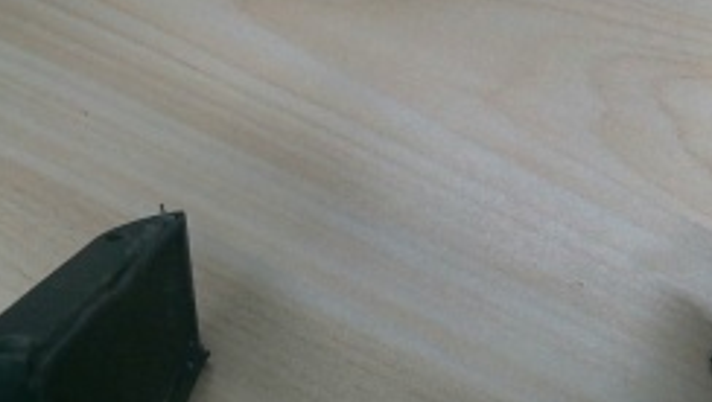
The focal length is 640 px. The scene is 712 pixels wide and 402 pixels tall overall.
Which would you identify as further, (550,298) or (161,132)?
(161,132)

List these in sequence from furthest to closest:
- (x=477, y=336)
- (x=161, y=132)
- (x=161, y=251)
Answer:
1. (x=161, y=132)
2. (x=477, y=336)
3. (x=161, y=251)

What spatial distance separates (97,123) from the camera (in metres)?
0.125

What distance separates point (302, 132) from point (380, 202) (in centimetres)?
2.1

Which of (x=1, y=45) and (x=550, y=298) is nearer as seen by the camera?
(x=550, y=298)

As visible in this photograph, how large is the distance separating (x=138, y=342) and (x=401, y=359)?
0.140 feet

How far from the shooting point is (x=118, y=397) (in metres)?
0.066

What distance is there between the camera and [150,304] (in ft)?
0.240

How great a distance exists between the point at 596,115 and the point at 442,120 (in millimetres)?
30

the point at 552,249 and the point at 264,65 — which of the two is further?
the point at 264,65

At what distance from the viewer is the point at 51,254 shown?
11.2 centimetres

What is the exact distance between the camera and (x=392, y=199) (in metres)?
0.112

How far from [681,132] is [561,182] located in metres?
0.026

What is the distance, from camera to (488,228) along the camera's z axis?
0.108 meters

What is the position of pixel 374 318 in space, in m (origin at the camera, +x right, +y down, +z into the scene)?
(0.003, 0.019, 0.102)

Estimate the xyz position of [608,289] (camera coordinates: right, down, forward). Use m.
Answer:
(0.042, 0.015, 0.101)

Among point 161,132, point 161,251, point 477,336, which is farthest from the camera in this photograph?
point 161,132

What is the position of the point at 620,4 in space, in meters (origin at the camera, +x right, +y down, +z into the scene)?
(0.056, -0.042, 0.131)

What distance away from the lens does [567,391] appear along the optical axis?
94mm

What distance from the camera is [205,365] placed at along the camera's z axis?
0.101 meters

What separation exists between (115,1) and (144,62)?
0.020m

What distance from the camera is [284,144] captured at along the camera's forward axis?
0.120 metres

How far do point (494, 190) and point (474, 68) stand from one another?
2.8cm
